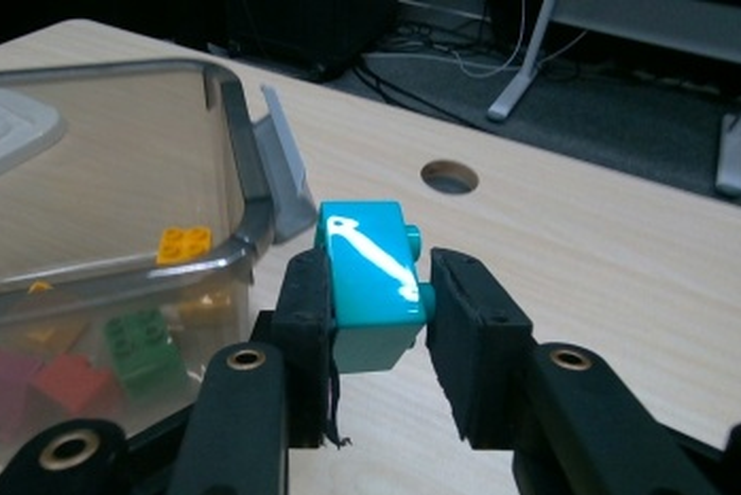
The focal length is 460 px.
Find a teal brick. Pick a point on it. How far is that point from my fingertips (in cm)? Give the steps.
Where the fingertips would meet: pixel (377, 281), depth: about 11.2 cm
Teal brick: pixel (372, 266), depth: about 9.7 cm
Ahead = object depth - fingertip depth = 9.7 - 11.2 = -1.5 cm
Right of the fingertips: about -0.2 cm
Down from the fingertips: about -0.4 cm
Straight-line distance = sqrt(ahead^2 + right^2 + down^2) = sqrt((-1.5)^2 + (-0.2)^2 + (-0.4)^2) = 1.6 cm
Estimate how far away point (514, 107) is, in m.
1.75
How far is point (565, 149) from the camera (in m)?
1.57
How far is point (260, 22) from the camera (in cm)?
175.8
